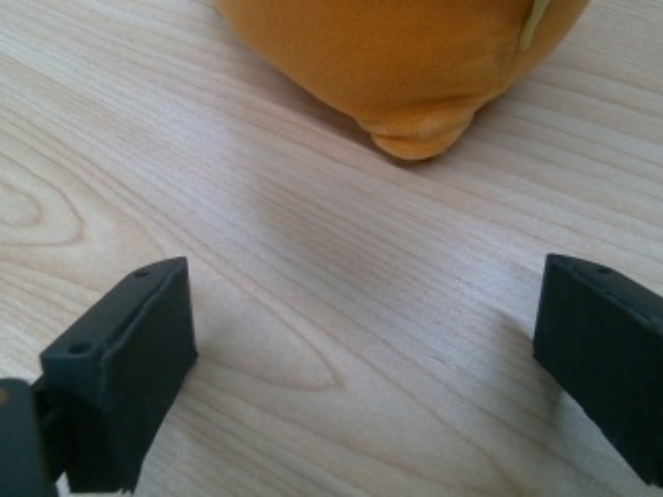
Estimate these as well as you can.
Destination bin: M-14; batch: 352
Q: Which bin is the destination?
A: M-14
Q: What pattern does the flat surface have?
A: It has a wood grain pattern of curving lines.
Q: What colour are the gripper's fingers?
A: Black
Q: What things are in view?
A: A soft orange object on a wood-grain surface, and two dark gripper fingers.
Q: Between the plush toy at [405, 63] and the surface at [643, 315], what's the distance? In cm, please. Number only.
A: 7
